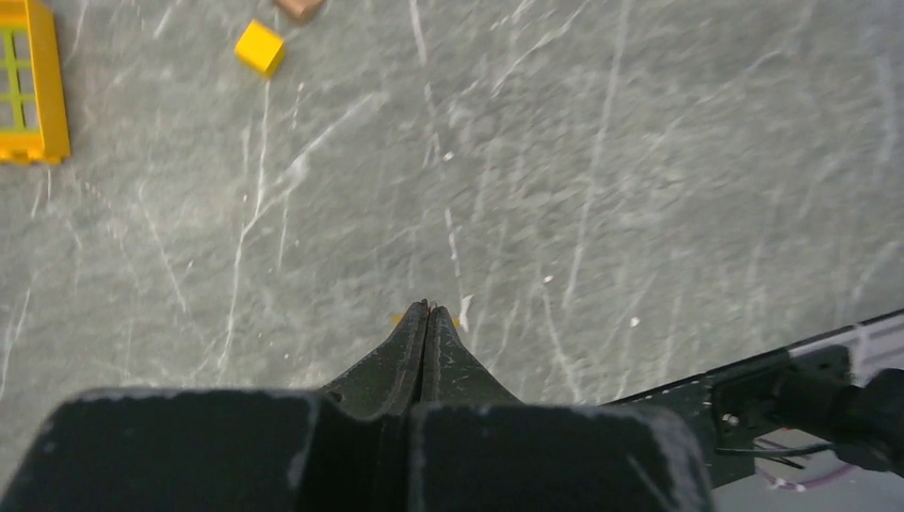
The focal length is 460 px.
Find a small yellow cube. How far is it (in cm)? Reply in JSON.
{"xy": [258, 47], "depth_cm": 32.2}
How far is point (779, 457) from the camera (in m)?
0.496
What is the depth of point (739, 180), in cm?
48.4
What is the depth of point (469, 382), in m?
0.084
